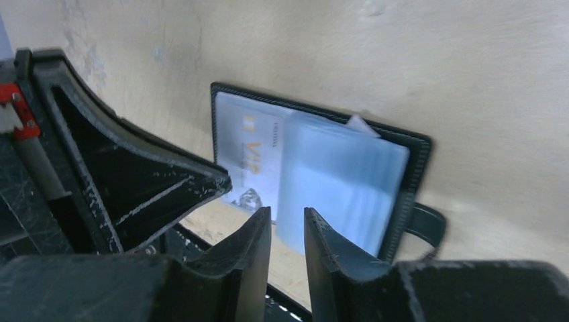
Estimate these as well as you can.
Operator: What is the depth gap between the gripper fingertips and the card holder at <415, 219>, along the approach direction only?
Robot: 0.011 meters.
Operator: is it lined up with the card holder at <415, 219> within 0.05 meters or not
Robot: No.
